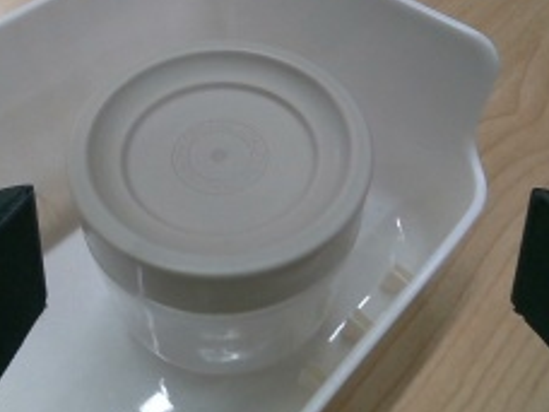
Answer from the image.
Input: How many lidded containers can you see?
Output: There is one lidded container.
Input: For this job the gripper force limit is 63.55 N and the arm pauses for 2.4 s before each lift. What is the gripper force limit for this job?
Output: The gripper force limit is 63.55 N.
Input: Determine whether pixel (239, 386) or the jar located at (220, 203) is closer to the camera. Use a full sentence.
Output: In this photo, of pixel (239, 386) and the jar located at (220, 203), the one closer to the camera is the jar located at (220, 203).
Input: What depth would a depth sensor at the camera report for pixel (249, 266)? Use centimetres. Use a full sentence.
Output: Pixel (249, 266) lies at roughly 11.6 centimeters from the camera.
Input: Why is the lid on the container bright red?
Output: The lid isn't bright red; it's a pale grey or beige colour.
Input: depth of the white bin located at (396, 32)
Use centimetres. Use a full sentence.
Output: From the lens, the white bin located at (396, 32) is about 17.8 centimeters away.
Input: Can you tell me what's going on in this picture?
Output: A clear round container with a pale lid sits inside a white plastic bin on a wood-grain surface, with dark gripper fingers at the left and right edges.
